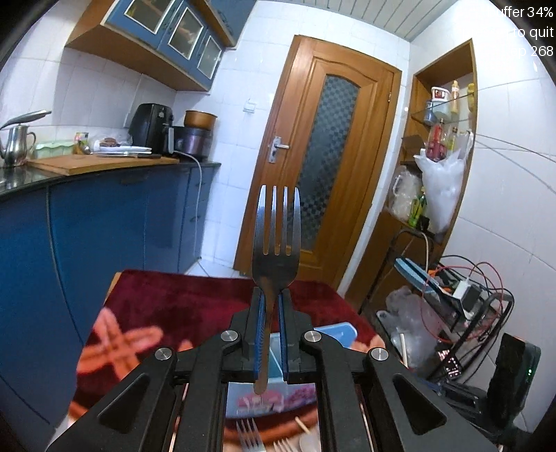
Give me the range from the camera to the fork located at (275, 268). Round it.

Looks like 11 centimeters.

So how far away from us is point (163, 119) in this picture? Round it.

Its depth is about 88 centimeters.

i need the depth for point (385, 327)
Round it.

Close to 54 centimeters.

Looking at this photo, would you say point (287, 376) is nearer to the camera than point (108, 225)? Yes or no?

yes

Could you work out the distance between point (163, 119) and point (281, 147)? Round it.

Straight line: 75 centimeters.

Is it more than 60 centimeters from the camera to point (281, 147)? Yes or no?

yes

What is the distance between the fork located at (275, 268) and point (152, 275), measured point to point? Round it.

I'd say 41 centimeters.

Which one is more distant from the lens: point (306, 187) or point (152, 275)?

Probably point (306, 187).

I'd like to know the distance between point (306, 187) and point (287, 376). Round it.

Best guess: 142 centimeters.

